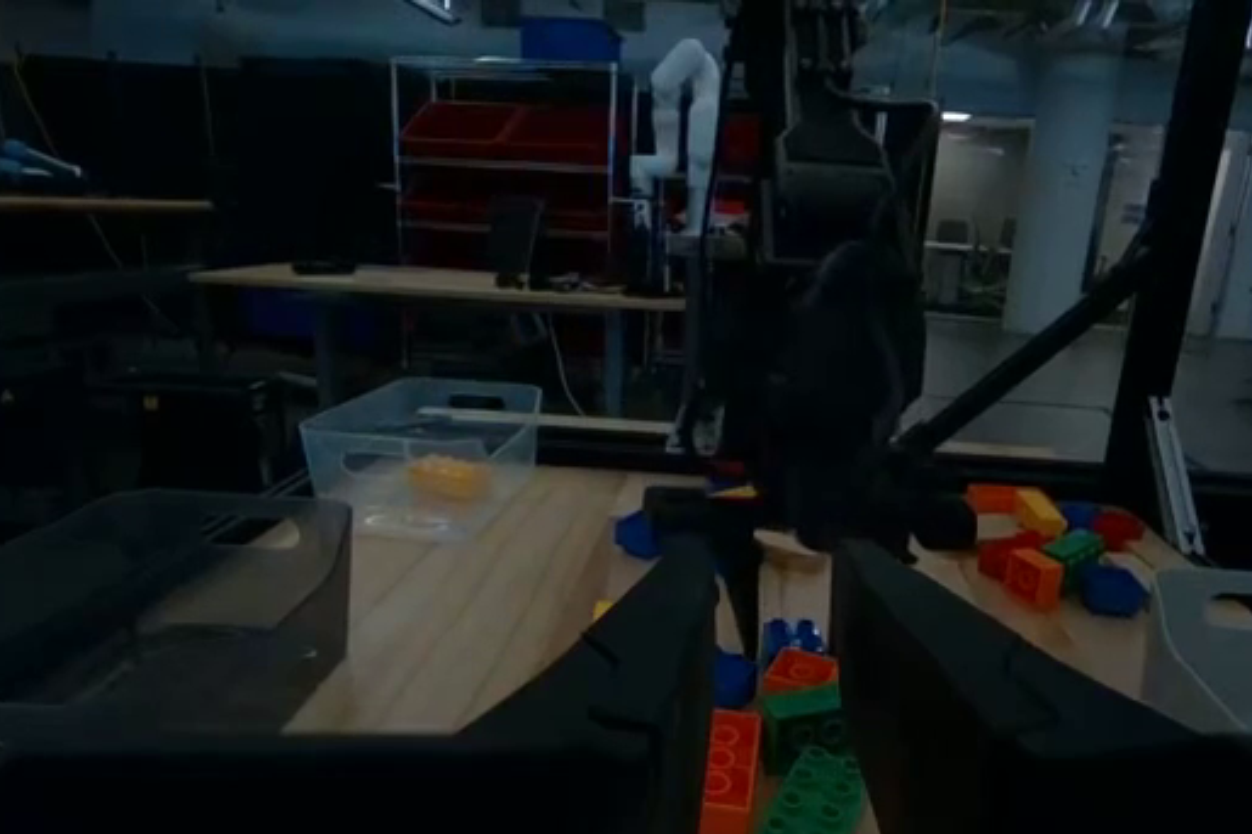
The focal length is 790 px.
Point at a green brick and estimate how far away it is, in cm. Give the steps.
Pixel: (805, 830)
Endpoints: (771, 804), (851, 833)
Span in pixels = √((851 - 771)² + (833 - 804)²) = 85 px
Real span ≈ 3.3 cm
Distance from the camera = focal length × real span / span in pixels = 790 × 3.3 / 85 = 30.7 cm
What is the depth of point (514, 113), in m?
3.027
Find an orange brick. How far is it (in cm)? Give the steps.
Pixel: (1031, 582)
Endpoints: (1008, 563), (1058, 592)
Span in pixels = √((1058 - 1008)² + (592 - 563)²) = 58 px
Real span ≈ 4.0 cm
Distance from the camera = focal length × real span / span in pixels = 790 × 4.0 / 58 = 54.5 cm
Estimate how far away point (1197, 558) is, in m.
0.649
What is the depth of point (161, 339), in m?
3.133
